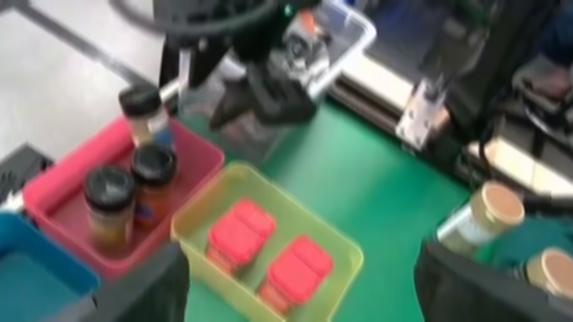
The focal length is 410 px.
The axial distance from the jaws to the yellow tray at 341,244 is 320 millimeters.
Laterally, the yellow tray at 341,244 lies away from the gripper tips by 78 millimeters to the right.
